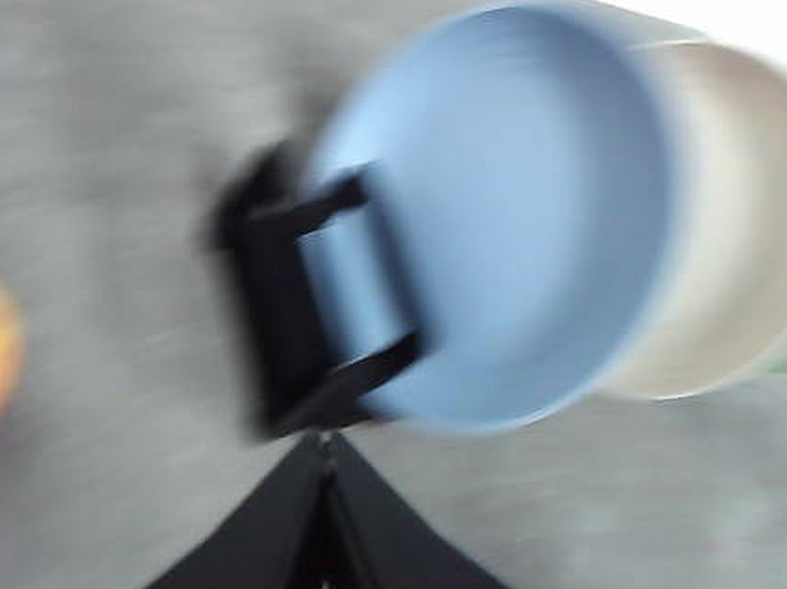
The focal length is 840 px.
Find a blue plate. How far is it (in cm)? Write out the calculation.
Pixel: (512, 143)
Edge pixels: (435, 27), (553, 410)
Size in pixels = sqrt((553 - 435)^2 + (410 - 27)^2) = 401 px
Actual size: about 19.8 cm
Depth = focal length * actual size / size in pixels = 840 * 19.8 / 401 = 41.5 cm
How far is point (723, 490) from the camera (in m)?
0.556
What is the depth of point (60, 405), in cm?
36.0
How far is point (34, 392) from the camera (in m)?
0.357
